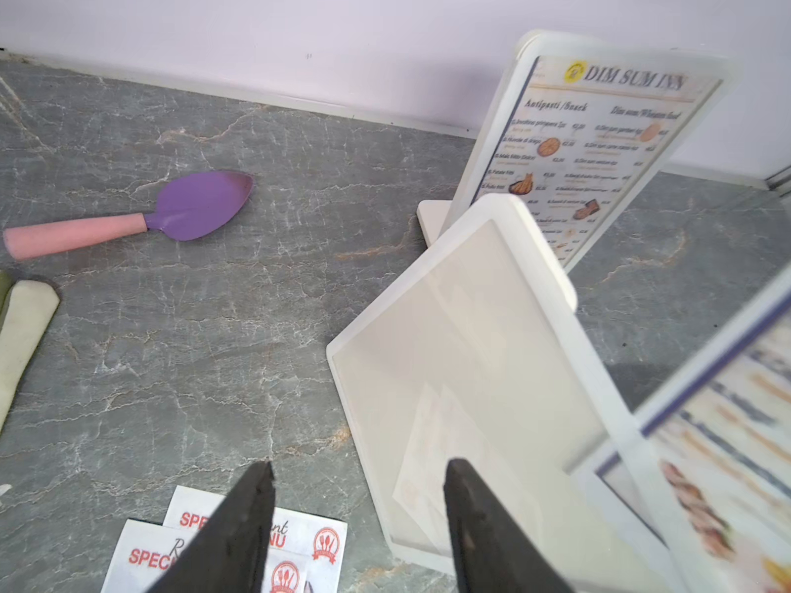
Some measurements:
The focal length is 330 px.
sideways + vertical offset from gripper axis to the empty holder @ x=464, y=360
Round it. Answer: 6 cm to the right, 2 cm down
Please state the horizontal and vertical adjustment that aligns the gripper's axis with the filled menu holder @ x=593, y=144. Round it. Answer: 19 cm to the right, 7 cm up
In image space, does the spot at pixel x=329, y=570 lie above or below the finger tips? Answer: below
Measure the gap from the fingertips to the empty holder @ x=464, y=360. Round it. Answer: 10 cm
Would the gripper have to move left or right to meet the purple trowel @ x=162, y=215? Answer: left
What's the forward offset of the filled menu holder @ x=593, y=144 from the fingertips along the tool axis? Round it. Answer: 21 cm
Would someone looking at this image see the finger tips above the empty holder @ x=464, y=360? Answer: no
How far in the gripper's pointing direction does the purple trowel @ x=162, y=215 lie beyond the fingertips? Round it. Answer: 28 cm
